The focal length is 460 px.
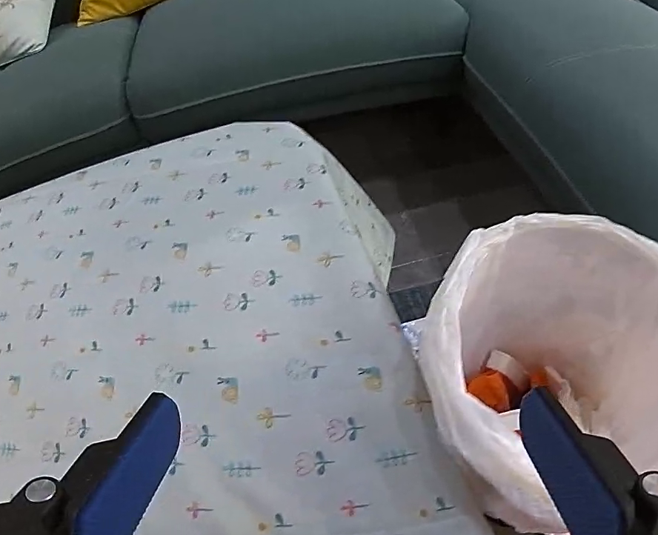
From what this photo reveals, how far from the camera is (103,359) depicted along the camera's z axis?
31.9cm

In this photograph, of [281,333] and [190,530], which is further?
[281,333]

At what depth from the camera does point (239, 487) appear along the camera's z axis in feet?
0.848

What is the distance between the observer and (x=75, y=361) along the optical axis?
319mm

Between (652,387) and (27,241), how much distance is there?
634 millimetres

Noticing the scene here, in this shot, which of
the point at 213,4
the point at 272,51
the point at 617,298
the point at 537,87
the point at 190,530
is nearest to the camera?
the point at 190,530

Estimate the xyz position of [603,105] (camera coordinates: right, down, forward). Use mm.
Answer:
(411, -244, 567)

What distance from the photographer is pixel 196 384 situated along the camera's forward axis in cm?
30.4

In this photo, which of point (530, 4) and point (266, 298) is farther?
point (530, 4)

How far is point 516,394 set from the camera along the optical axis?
17.69 inches

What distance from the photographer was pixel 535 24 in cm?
72.8

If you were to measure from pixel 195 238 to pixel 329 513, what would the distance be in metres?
0.252

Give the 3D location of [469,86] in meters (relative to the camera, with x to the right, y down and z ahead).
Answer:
(0.295, -0.384, 0.881)

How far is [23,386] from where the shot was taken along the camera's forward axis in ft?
1.003

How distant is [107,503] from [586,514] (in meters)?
0.096

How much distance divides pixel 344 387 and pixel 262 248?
0.140 meters

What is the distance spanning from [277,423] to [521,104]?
0.663 m

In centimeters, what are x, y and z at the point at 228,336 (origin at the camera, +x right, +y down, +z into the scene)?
(-7.4, 5.1, 32.7)

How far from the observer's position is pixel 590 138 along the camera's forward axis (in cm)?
56.9

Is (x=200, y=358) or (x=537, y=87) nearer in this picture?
(x=200, y=358)

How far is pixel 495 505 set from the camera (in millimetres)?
238

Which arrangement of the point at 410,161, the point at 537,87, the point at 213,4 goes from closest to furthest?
the point at 537,87
the point at 213,4
the point at 410,161

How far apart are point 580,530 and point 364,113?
4.072 ft
